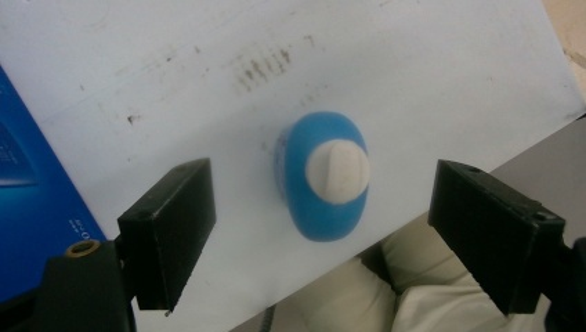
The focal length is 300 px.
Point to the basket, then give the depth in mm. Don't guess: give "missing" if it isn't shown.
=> missing
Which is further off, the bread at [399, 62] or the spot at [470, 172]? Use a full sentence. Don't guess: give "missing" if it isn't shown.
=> missing
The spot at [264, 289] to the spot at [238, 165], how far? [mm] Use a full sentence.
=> The straight-line distance between the spot at [264, 289] and the spot at [238, 165] is 145 mm.
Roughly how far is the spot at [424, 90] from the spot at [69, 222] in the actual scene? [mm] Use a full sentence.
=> The 3D distance between the spot at [424, 90] and the spot at [69, 222] comes to 398 mm.
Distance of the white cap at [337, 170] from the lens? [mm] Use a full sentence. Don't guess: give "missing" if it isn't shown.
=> From the look of it, the white cap at [337, 170] is 144 mm from the camera.
